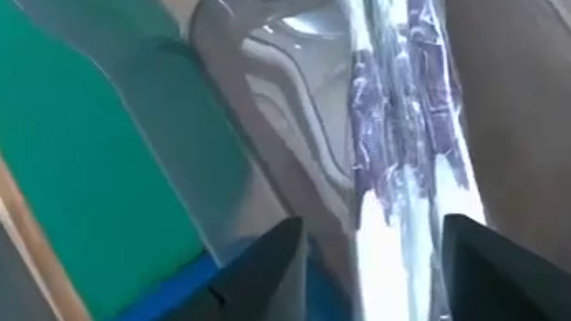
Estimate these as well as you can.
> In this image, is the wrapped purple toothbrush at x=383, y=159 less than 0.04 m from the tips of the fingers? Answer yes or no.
No
